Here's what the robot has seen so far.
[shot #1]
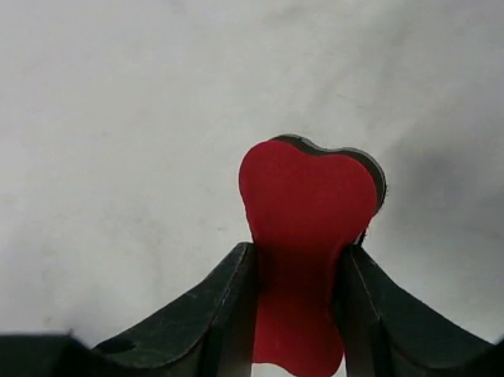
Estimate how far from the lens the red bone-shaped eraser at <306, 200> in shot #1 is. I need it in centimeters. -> 13.0
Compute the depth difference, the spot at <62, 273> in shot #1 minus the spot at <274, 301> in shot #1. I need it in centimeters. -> 19.4
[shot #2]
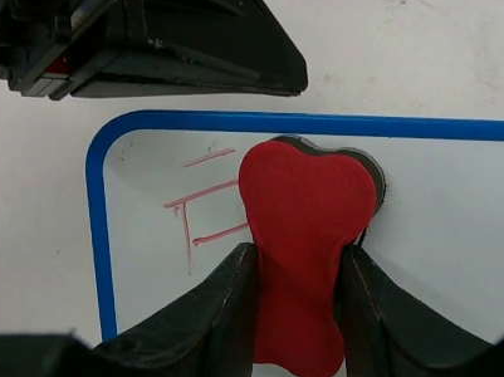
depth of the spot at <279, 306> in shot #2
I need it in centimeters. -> 13.7
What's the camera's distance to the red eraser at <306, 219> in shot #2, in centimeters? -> 13.0
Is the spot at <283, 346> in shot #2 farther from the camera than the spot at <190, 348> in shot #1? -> Yes
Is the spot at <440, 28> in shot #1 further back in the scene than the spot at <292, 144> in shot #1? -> Yes
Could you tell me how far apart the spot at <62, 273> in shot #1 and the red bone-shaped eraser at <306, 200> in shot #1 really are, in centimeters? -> 25.1
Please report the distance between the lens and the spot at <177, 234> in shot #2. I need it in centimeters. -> 16.3
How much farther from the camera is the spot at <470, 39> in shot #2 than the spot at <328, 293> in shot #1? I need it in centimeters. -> 19.1
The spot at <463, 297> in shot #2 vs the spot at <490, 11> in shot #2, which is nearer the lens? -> spot at <463, 297> in shot #2
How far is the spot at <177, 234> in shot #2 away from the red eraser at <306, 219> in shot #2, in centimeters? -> 5.1
